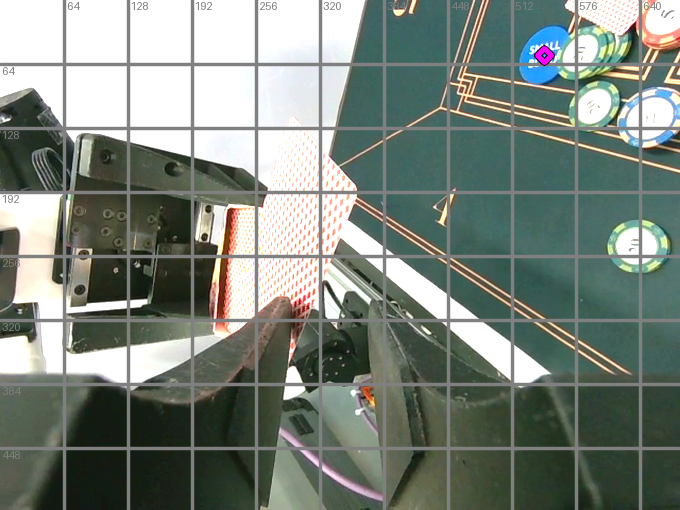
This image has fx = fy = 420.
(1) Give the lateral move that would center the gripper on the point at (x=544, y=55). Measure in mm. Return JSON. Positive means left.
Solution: {"left_mm": -189}
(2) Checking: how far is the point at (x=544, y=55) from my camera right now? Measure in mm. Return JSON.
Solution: {"estimate_mm": 372}
